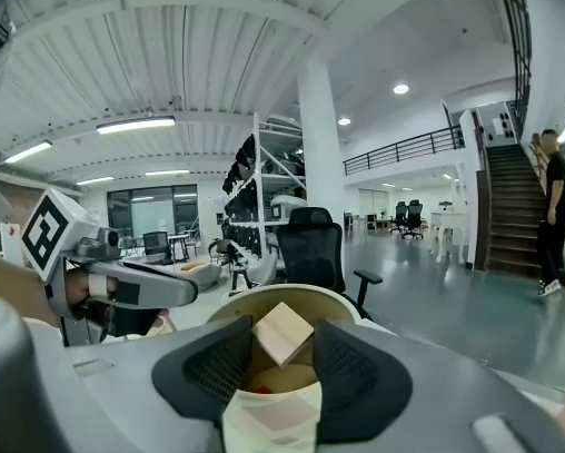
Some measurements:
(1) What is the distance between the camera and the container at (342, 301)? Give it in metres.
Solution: 0.18 m
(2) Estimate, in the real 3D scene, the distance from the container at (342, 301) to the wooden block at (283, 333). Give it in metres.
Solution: 0.12 m
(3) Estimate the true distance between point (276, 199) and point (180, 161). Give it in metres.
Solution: 3.46 m
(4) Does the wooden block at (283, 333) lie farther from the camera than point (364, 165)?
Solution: no
